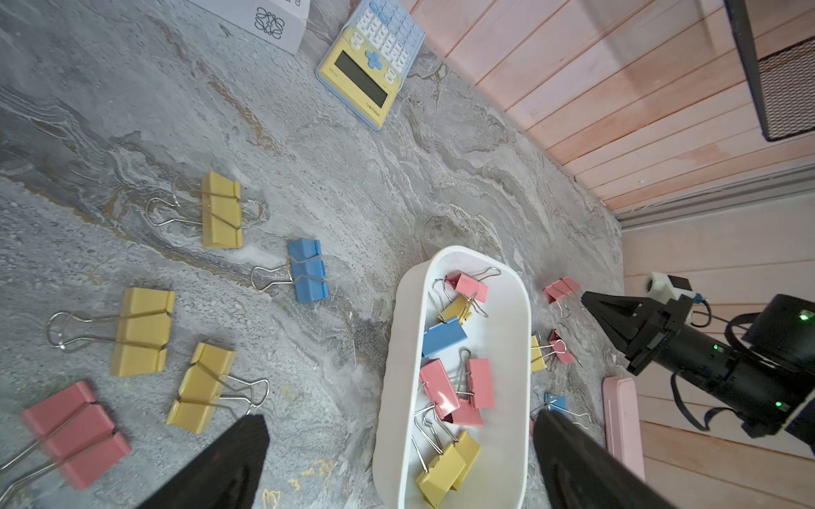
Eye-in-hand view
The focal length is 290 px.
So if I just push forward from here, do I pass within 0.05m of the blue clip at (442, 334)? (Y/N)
N
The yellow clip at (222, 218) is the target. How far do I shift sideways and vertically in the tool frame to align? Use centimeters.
Left: 12.9cm, then up: 2.0cm
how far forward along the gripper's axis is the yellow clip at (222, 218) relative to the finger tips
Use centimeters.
13.6cm
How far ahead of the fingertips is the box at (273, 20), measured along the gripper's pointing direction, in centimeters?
23.8cm
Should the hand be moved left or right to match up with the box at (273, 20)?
Left
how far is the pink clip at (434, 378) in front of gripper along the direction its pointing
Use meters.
0.151m
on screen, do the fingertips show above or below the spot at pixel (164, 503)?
Above
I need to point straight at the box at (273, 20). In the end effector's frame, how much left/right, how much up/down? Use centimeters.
Left: 10.7cm, then up: 14.9cm
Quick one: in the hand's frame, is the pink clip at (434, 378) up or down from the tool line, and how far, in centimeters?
Down: 14.9cm
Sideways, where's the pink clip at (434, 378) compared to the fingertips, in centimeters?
Right: 3.5cm
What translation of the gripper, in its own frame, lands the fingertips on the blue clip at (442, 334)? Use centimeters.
Right: 4.5cm, then down: 11.5cm, then forward: 17.6cm
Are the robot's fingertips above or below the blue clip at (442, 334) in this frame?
Below
